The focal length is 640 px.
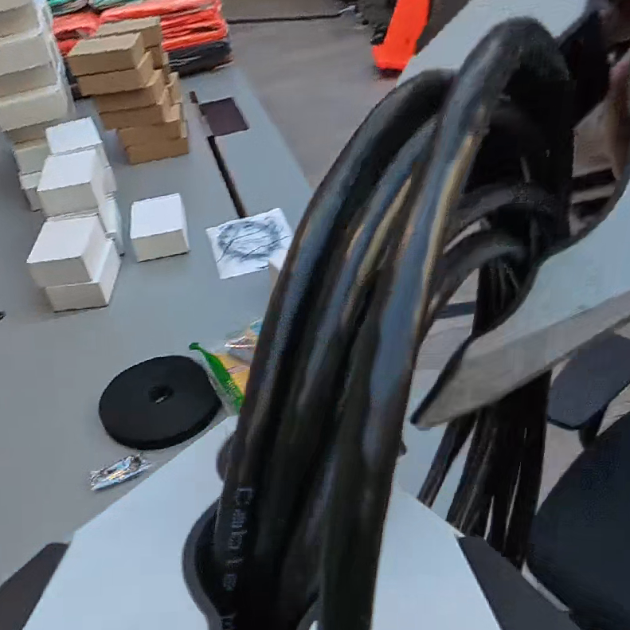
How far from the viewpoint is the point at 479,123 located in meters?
0.103

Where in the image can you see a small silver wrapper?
(118,471)

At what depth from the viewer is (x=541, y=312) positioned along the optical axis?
156mm

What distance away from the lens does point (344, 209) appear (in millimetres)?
104

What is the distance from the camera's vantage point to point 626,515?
1.012 metres

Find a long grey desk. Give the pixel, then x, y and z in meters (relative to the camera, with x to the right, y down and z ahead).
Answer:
(35, 400), at (-0.459, 0.147, 1.016)
